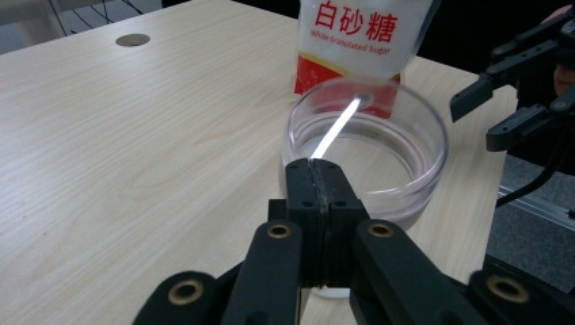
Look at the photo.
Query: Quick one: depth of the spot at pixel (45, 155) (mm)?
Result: About 267 millimeters.
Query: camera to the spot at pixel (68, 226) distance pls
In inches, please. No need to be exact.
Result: About 9 inches from the camera.
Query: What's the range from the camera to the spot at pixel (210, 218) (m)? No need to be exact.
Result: About 0.23 meters.
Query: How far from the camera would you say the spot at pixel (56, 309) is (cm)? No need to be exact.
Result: About 18 centimeters.
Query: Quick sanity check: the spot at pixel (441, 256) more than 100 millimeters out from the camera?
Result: Yes
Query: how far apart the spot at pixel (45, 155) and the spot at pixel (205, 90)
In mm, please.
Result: approx 173 millimeters
